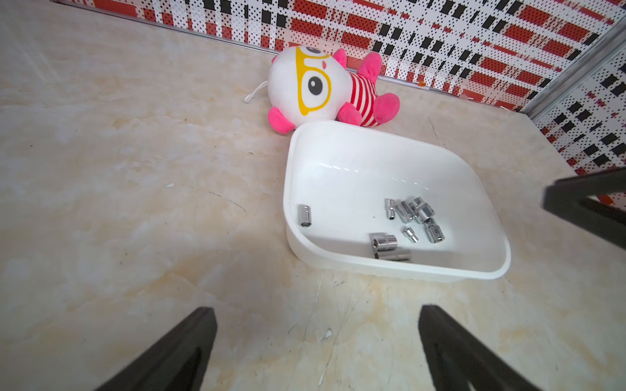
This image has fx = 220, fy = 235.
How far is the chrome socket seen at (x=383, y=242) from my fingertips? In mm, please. 194 mm
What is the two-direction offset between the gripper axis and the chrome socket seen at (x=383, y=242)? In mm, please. right: 83 mm, then down: 85 mm
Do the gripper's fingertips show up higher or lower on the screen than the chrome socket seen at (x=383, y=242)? lower
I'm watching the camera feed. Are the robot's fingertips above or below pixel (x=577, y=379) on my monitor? above
